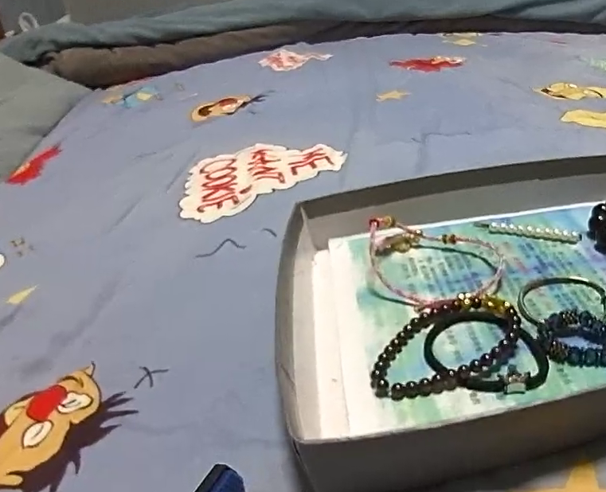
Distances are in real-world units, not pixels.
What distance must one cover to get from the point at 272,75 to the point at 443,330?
71.8 centimetres

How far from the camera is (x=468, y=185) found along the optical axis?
299 millimetres

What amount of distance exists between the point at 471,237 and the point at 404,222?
0.044 meters

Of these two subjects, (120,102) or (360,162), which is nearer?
(360,162)

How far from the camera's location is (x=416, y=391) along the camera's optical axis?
0.616ft

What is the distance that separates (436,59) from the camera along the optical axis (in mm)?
810

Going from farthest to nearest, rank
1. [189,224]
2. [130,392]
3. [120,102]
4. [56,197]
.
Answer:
1. [120,102]
2. [56,197]
3. [189,224]
4. [130,392]

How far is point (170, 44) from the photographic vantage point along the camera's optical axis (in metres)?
1.120

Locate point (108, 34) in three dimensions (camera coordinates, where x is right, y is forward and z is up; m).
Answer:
(-0.529, 1.129, 0.555)

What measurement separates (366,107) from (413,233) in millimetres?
337

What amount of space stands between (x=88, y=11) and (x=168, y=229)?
7.521ft

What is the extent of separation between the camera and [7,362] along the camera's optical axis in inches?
11.10

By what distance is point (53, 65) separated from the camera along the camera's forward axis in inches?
44.02

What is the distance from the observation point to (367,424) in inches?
7.13

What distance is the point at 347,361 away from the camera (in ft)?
0.711

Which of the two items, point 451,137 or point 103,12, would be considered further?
point 103,12

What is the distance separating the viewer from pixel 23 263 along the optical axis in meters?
0.394

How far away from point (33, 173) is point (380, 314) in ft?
1.875

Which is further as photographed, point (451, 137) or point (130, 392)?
point (451, 137)

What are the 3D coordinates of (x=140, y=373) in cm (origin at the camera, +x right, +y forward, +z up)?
(-8.9, 24.6, -6.3)

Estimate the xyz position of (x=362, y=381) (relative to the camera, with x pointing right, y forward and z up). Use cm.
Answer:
(2.5, 20.3, -5.8)

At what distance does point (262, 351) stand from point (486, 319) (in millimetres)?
110

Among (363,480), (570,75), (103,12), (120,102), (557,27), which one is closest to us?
(363,480)
